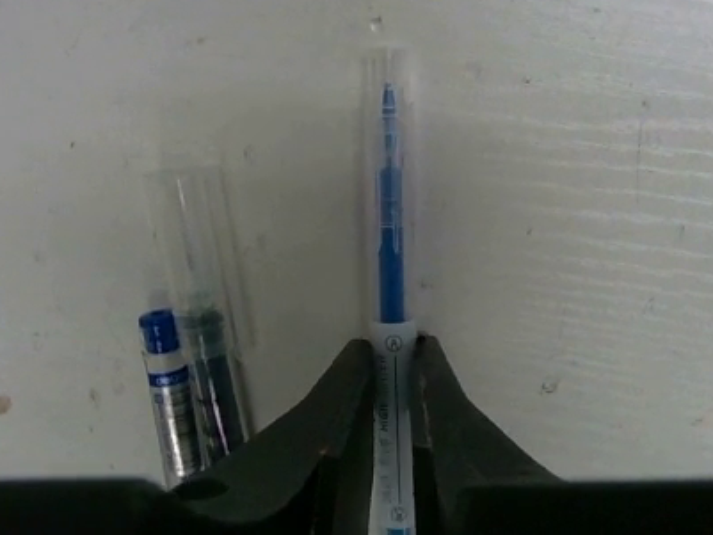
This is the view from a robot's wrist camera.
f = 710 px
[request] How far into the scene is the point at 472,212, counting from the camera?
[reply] approximately 14.0 cm
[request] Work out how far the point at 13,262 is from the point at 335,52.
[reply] approximately 8.7 cm
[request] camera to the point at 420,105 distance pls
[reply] approximately 13.6 cm
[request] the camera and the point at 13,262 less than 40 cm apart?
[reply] yes
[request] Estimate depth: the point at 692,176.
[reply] approximately 13.0 cm
